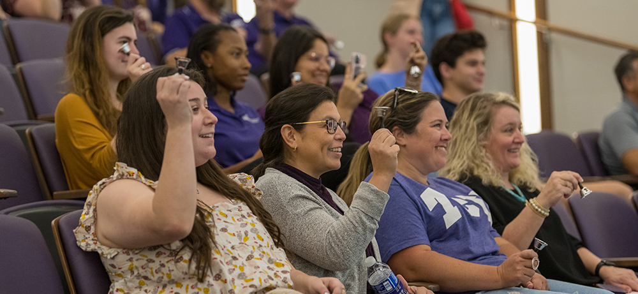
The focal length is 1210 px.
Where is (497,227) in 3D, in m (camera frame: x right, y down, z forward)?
(0.65, 0.29, 4.37)

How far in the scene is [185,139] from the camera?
2.40m

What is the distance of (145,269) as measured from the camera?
2594 mm

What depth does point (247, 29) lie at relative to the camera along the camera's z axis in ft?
28.4

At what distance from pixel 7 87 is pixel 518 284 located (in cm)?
260

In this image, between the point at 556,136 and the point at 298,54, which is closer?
the point at 298,54

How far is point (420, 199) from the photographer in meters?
3.73

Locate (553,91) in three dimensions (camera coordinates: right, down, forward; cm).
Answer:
(191, -45, 986)

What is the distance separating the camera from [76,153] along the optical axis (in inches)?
163

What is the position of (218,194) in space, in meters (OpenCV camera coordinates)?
(-0.25, 0.12, 3.00)

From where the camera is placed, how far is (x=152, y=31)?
8484mm

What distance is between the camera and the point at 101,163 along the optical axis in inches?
159

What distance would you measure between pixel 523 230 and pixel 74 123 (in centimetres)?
158

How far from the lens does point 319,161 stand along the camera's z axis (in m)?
3.36

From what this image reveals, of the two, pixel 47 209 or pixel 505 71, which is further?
pixel 505 71

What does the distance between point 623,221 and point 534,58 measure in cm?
478

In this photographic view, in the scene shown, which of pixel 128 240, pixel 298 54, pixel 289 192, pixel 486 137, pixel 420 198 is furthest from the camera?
pixel 298 54

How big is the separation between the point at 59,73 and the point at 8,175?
1.64m

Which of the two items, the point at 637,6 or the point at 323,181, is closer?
the point at 323,181

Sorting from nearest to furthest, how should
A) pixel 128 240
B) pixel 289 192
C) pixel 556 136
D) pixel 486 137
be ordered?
1. pixel 128 240
2. pixel 289 192
3. pixel 486 137
4. pixel 556 136

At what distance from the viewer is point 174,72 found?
2.88 meters

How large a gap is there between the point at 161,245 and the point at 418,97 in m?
1.64

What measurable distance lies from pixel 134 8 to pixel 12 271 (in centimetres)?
613
